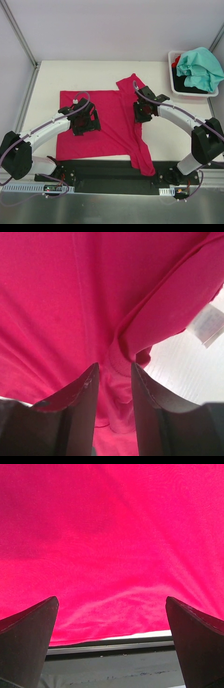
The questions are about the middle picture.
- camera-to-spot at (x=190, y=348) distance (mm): 197
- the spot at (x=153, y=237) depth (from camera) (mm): 152
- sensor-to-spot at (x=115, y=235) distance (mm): 157
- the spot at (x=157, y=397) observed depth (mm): 87
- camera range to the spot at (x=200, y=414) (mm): 41
